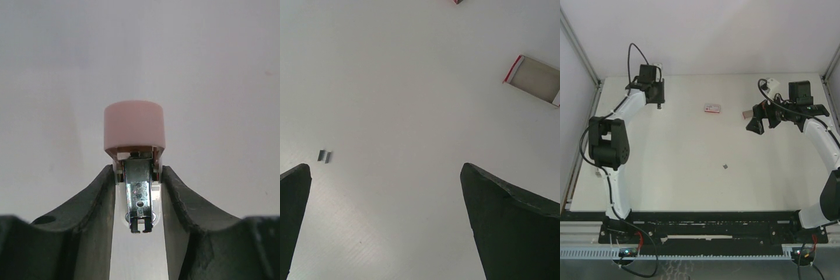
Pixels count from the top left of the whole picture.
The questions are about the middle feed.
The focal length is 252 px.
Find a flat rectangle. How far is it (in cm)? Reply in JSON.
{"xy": [540, 80], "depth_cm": 29.5}
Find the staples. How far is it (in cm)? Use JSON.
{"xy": [325, 156], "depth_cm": 35.5}
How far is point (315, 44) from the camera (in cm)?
37.4
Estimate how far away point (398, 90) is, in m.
0.34
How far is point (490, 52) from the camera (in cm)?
31.3
